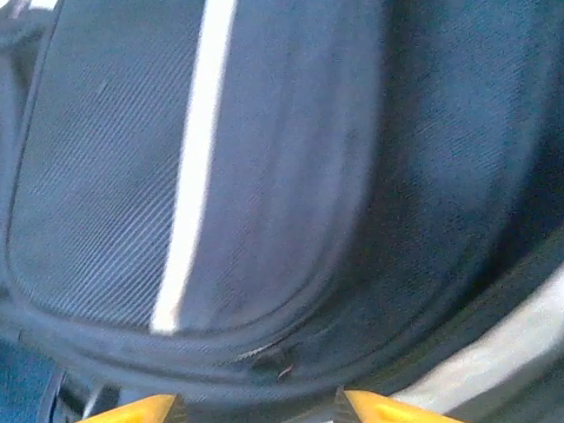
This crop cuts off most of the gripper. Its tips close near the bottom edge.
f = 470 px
How far does the TCP still need to travel forward to reach the level of the bag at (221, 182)? Round it.
Answer:
roughly 6 cm
Side of the bag with respect to the end effector: left or right?
Answer:
left
I'm the arm. In my wrist camera, how far is the bag above or below where I'm pointing? Round it.
Answer:
3 cm up
